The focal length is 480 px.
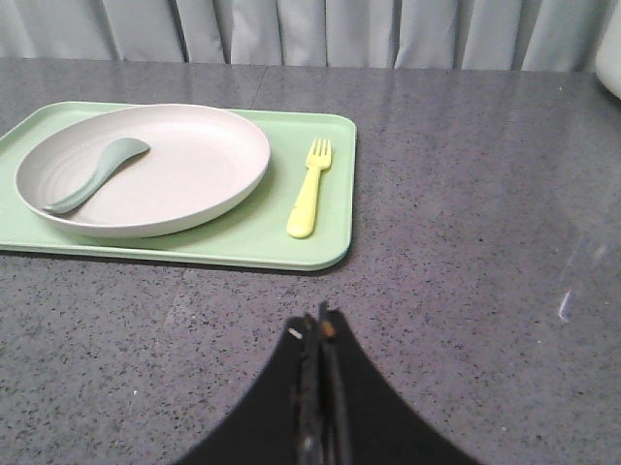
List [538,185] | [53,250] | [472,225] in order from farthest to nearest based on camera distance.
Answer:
[538,185] > [472,225] > [53,250]

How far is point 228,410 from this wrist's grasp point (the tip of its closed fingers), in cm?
18.3

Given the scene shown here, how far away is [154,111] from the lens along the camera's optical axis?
0.54m

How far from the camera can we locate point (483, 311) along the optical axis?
335 mm

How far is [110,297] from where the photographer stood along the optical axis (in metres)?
0.35

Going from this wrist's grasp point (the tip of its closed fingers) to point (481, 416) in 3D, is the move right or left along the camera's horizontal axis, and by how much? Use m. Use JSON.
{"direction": "right", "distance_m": 0.096}

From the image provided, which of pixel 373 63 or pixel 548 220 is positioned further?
pixel 373 63

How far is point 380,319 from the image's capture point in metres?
0.33

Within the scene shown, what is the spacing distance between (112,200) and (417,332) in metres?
0.29

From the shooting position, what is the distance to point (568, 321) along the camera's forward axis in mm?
329

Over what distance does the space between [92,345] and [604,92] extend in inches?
27.09

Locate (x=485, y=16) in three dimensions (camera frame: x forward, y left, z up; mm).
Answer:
(680, -251, 289)

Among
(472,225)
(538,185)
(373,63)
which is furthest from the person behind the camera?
(373,63)

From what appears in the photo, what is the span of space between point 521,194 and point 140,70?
56.3 cm

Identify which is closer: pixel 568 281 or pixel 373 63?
pixel 568 281

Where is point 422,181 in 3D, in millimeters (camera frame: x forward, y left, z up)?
(471, -114, 39)

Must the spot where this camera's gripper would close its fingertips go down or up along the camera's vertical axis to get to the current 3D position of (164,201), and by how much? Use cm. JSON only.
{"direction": "up", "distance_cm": 5.0}

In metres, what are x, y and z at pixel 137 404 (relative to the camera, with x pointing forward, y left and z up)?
(0.279, 0.098, -0.106)

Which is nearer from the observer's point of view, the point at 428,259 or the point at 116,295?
the point at 116,295

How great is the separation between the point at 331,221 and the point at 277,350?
32.3 centimetres

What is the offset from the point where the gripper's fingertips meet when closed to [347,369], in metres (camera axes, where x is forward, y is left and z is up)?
(-0.030, -0.004, 0.005)

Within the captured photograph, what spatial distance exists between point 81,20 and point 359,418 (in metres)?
0.81

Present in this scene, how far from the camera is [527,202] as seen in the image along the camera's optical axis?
442 mm

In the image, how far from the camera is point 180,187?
0.46 meters

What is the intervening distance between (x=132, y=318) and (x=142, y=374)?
0.160ft

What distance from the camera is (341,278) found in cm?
36.2

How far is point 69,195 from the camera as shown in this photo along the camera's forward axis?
17.47 inches
